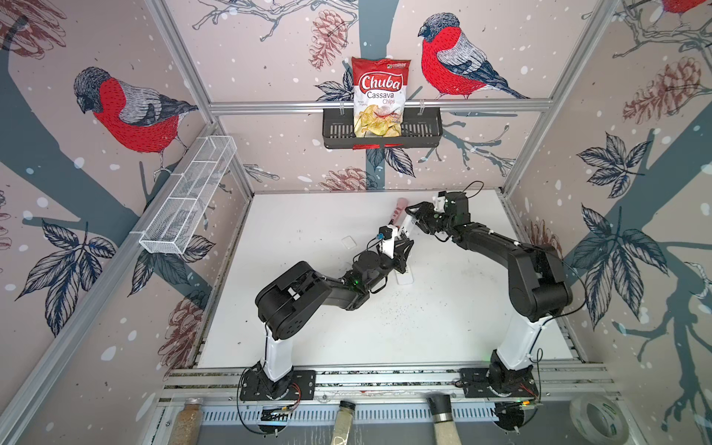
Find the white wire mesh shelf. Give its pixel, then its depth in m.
(209, 158), 0.913 m
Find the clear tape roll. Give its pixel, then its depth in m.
(603, 420), 0.702 m
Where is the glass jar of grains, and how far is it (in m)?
(188, 423), 0.658 m
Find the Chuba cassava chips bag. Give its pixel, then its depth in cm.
(380, 85), 83.9 cm
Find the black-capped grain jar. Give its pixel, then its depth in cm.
(445, 432), 65.2 cm
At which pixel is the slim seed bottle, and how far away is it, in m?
(343, 421), 0.664 m
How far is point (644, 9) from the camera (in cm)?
64.6
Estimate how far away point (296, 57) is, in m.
0.855
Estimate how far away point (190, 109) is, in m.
0.893
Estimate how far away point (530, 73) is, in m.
0.888
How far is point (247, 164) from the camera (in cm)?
116.6
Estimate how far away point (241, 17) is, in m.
0.772
